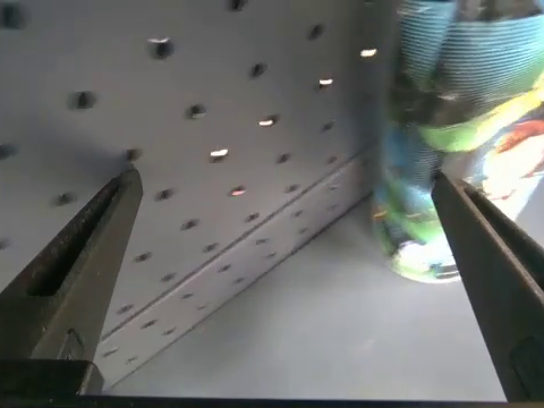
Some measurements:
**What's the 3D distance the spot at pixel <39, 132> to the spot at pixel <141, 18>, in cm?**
4 centimeters

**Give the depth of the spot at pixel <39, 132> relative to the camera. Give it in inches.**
4 inches

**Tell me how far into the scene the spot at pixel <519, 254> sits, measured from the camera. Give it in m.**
0.09 meters

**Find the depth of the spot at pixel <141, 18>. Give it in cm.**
9 centimeters

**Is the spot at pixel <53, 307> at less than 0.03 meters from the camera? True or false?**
false

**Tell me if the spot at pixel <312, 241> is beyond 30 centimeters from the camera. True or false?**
false

